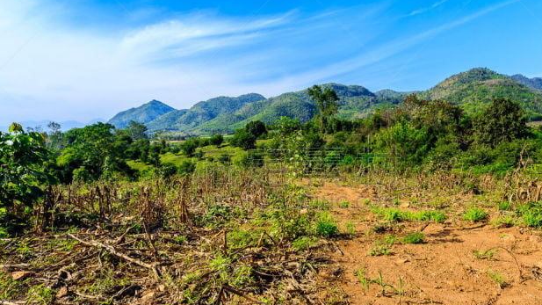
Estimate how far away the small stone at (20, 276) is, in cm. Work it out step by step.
Edge pixels: (10, 276), (33, 273)
Physical size ~ 29.5 cm
Apparent size = sqrt((33 - 10)**2 + (276 - 273)**2) = 23 px
Focal length ~ 290 px
Depth = focal length * physical size / apparent size = 290 * 29.5 / 23 = 372.0 cm
